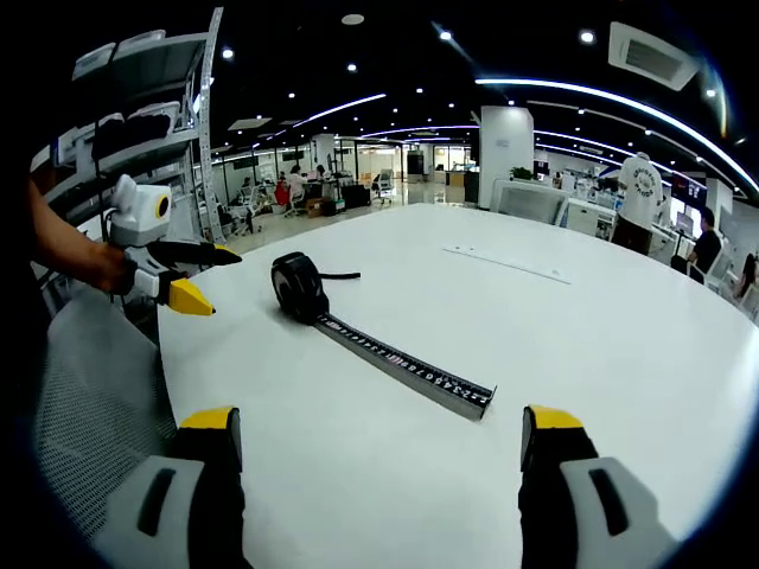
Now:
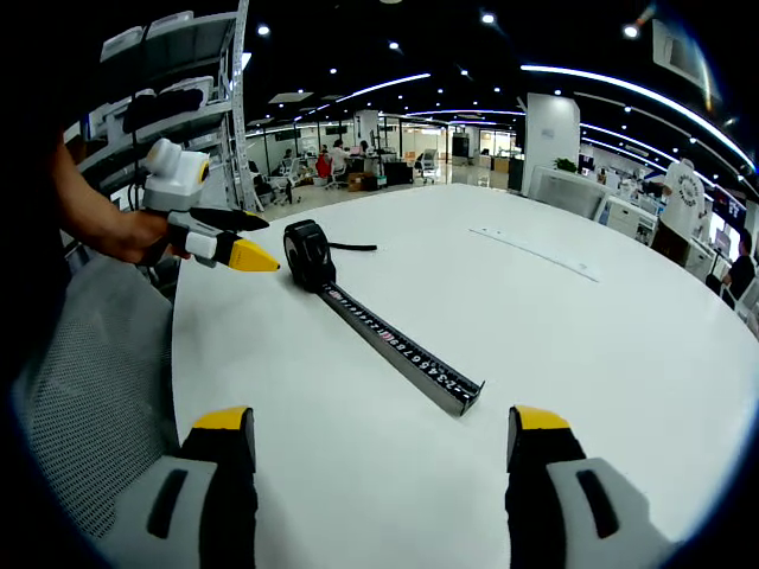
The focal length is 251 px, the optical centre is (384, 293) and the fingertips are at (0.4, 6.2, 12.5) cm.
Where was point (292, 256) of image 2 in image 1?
[283, 290]
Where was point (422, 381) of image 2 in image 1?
[438, 394]
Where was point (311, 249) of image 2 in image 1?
[304, 281]
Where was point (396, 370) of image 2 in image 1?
[410, 389]
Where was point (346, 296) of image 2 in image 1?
[345, 326]
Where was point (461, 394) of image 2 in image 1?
[478, 400]
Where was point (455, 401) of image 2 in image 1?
[474, 407]
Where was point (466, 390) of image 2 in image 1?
[482, 396]
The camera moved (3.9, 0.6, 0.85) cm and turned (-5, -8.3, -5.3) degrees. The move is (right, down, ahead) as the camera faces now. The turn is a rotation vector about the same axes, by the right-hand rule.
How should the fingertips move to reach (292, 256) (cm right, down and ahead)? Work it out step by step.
In image 1: (283, 290)
Lens distortion: small
Corrected for the turn = (283, 290) rotated by (5, 8.3, 5.3) degrees = (324, 261)
Disparity in x = 324 − 292 = 32 px
Pixels from centre = 324 − 384 = -60 px
Depth = (focal length × move right − pixels from centre × move ahead) / disparity = (251 × 3.9 − (-60) × 0.85) / 32 = (978.9 − (-51)) / 32 = 1029.9 / 32 = 32.2 cm
Right of the camera ≈ -12.5 cm
Down from the camera ≈ -5.0 cm
From the fingertips = (right, down, depth) − fingertips = (-12.5, -5.0, 32.2) − (0.4, 6.2, 12.5) = (-12.9, -11.2, 19.7) cm
Between the fingers? no
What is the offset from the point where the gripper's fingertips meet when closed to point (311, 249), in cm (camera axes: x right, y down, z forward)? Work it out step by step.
In image 1: (304, 281)
Lens distortion: small
Corrected for the turn = (304, 281) rotated by (5, 8.3, 5.3) degrees = (344, 254)
Disparity in x = 344 − 311 = 33 px
Pixels from centre = 344 − 384 = -40 px
Depth = (focal length × move right − pixels from centre × move ahead) / disparity = (251 × 3.9 − (-40) × 0.85) / 33 = (978.9 − (-34)) / 33 = 1012.9 / 33 = 30.7 cm
Right of the camera ≈ -9.3 cm
Down from the camera ≈ -5.6 cm
From the fingertips = (right, down, depth) − fingertips = (-9.3, -5.6, 30.7) − (0.4, 6.2, 12.5) = (-9.7, -11.8, 18.2) cm
Between the fingers? no
